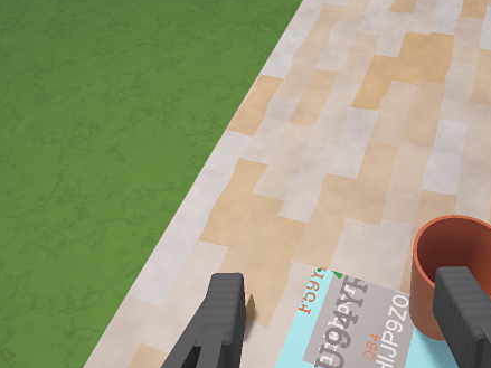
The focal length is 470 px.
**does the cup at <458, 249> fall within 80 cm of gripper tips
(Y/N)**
Y

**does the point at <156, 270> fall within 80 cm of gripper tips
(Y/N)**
Y

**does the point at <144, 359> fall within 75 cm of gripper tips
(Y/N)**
Y

